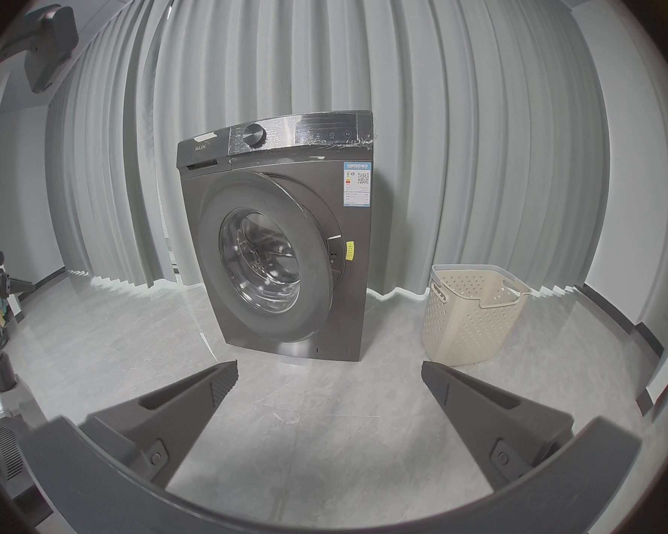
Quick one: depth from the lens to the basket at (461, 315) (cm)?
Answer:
57.3 cm
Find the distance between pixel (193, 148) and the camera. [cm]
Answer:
43.9 cm
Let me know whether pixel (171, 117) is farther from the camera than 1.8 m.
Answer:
No
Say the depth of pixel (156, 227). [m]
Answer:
1.037 m
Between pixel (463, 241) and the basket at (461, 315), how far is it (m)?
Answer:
0.645 m
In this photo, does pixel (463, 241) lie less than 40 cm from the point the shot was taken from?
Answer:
No
